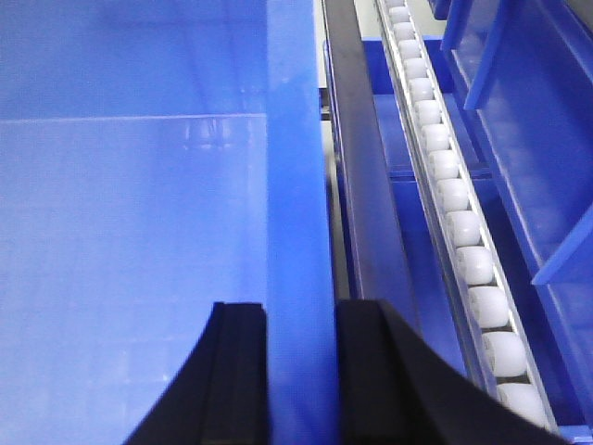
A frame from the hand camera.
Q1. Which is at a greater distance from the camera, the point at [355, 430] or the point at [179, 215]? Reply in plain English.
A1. It would be the point at [179, 215].

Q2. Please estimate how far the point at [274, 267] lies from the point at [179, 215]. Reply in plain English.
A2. It's about 0.174 metres.

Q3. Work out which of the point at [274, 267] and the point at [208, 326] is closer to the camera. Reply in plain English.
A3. It looks like the point at [208, 326] is nearer.

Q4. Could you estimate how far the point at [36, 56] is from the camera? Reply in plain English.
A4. 0.278 metres, roughly.

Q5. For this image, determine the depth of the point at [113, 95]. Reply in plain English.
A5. I'd say 0.293 metres.

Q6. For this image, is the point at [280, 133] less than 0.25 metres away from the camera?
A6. yes

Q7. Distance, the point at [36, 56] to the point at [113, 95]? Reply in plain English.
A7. They're about 0.048 metres apart.

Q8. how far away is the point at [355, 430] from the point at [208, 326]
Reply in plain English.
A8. approx 0.039 metres

